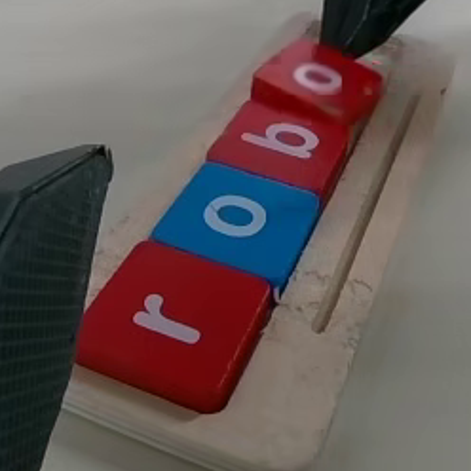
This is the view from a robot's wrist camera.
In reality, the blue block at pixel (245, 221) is 3.2 cm wide.
